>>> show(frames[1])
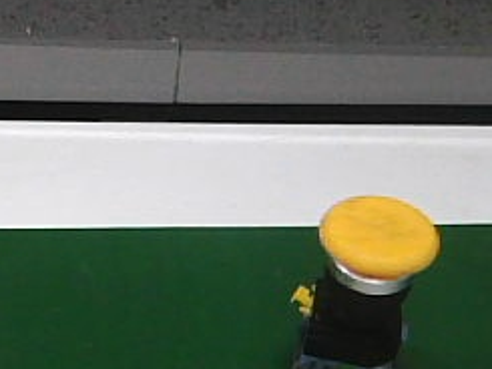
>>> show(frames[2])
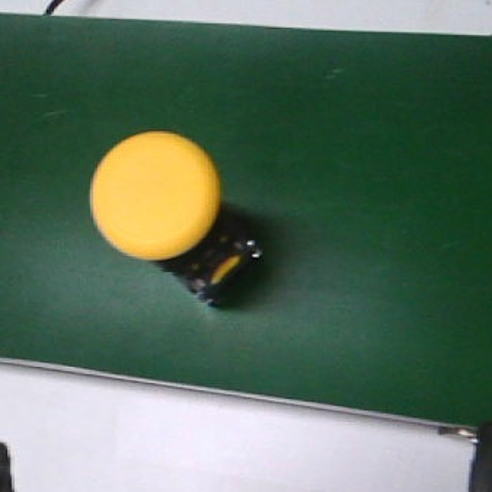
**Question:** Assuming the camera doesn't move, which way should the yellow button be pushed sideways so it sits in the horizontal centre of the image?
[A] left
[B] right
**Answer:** B

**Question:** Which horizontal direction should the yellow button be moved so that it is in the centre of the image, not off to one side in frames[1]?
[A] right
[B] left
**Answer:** B

